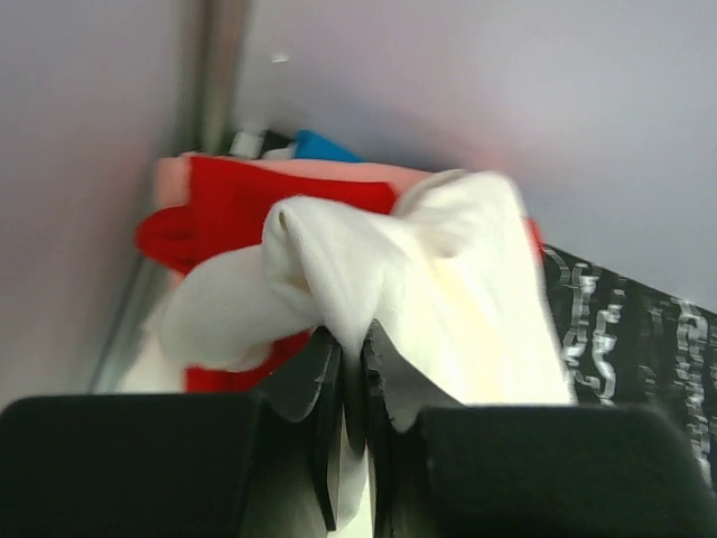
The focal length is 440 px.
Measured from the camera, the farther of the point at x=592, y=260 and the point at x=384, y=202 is the point at x=592, y=260.
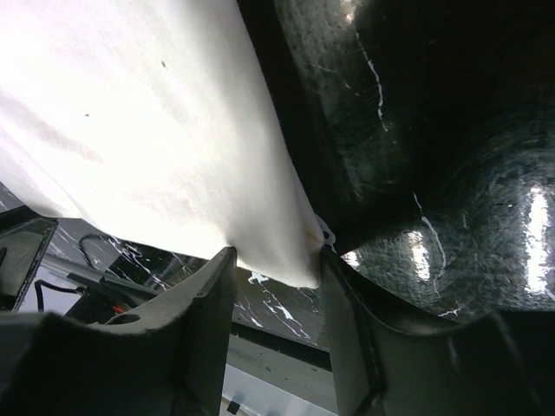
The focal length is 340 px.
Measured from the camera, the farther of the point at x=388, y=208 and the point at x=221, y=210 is the point at x=221, y=210.
